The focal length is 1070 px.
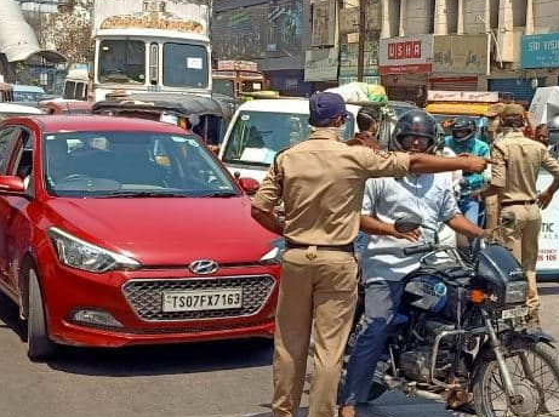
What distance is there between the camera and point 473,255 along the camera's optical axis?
5543 millimetres

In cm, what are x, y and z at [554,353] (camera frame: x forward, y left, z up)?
(507, -131, -69)

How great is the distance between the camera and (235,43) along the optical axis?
61.2 metres

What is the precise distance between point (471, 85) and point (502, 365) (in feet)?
108

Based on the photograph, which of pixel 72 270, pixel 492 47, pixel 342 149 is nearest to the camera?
pixel 342 149

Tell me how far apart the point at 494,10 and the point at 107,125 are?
29.5 metres

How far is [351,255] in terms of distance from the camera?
5.27 meters

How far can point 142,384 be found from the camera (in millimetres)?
6694

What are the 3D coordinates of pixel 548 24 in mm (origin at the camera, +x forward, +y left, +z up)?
(33062, -8342, 5695)

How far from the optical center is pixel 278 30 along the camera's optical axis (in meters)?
54.8

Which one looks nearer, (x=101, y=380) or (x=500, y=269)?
(x=500, y=269)

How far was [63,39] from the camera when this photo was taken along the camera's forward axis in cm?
6907

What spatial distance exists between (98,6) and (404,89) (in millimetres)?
21197

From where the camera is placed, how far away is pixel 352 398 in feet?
18.5

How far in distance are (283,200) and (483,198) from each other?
433 centimetres

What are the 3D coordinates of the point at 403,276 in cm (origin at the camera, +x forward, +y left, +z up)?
(564, -65, -36)

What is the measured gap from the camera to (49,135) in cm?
823

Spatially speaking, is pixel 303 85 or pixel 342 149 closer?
pixel 342 149

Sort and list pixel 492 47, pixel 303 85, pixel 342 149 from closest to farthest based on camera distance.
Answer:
1. pixel 342 149
2. pixel 492 47
3. pixel 303 85

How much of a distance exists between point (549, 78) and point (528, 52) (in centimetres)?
104

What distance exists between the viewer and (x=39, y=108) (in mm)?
18035

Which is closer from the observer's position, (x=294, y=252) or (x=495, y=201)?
(x=294, y=252)

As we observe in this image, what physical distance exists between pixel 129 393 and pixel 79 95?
66.4 feet
